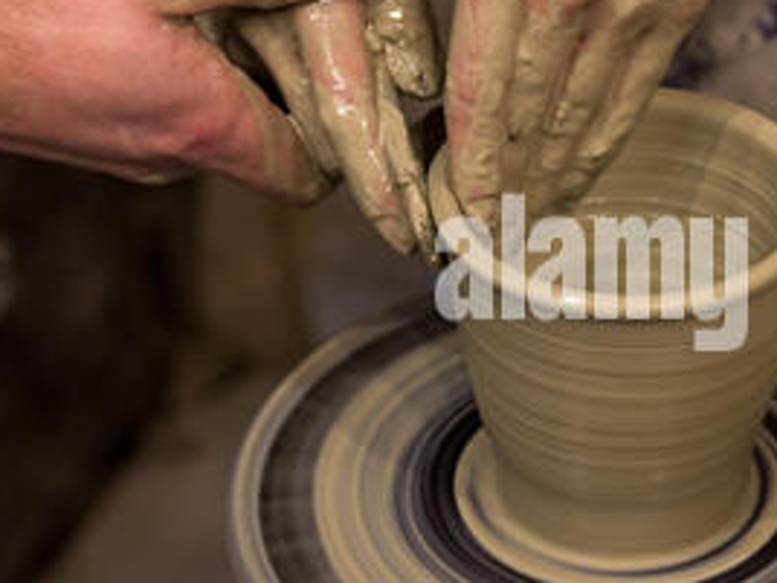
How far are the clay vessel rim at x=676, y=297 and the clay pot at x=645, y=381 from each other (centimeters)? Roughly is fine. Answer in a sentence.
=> Measured in 3D, the distance from the clay vessel rim at x=676, y=297 to the clay pot at x=645, y=381 is 4 cm.
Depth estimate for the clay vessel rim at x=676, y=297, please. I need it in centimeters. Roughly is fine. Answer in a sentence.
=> The distance between the lens and the clay vessel rim at x=676, y=297 is 78 cm.
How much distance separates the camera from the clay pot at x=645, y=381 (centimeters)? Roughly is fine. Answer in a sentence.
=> The clay pot at x=645, y=381 lies at roughly 81 cm from the camera.
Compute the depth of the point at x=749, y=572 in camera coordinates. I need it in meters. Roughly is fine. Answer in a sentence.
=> In camera coordinates, the point at x=749, y=572 has a depth of 0.86 m.
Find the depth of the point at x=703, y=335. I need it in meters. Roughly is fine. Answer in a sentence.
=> Looking through the camera, the point at x=703, y=335 is about 0.80 m away.
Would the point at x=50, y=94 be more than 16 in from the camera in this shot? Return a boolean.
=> true
